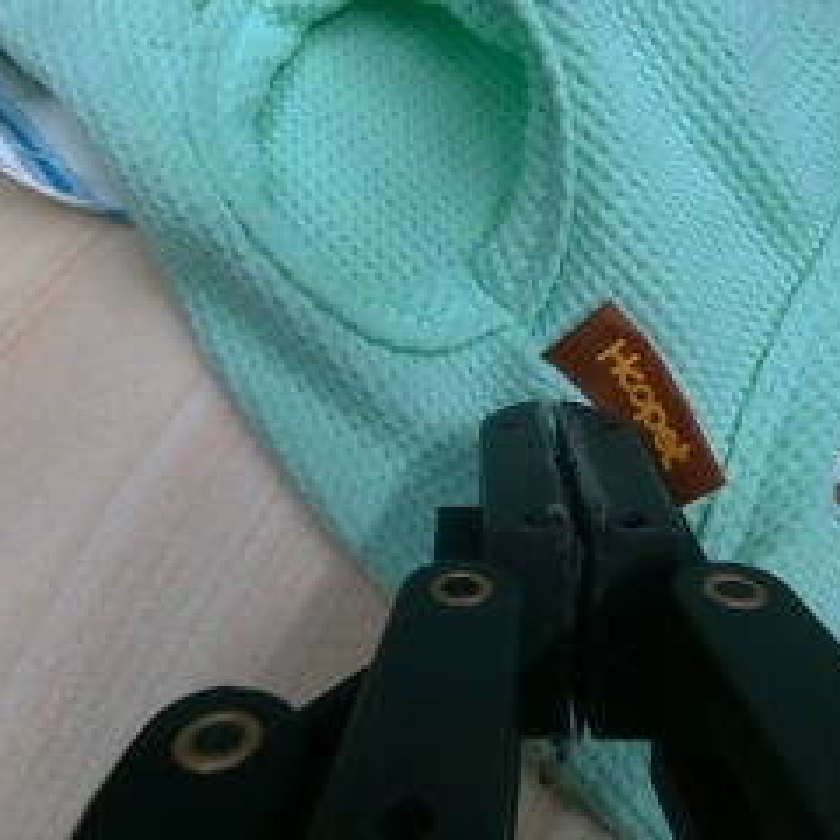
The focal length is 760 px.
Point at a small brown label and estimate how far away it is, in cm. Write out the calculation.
Location: (603, 355)
Edges: (578, 328), (717, 485)
Span in the image = √((717 − 578)² + (485 − 328)²) = 210 px
Physical span ≈ 2.7 cm
Depth = focal length × physical span ÷ span in the image = 760 × 2.7 ÷ 210 = 9.8 cm
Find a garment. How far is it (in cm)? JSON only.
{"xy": [425, 173], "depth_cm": 11.6}
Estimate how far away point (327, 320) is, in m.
0.116
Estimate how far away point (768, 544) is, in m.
0.106
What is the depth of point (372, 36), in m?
0.125
